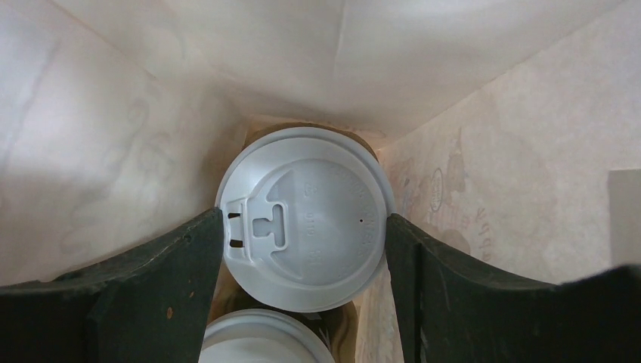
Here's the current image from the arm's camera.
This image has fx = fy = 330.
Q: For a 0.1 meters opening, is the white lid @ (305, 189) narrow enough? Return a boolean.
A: true
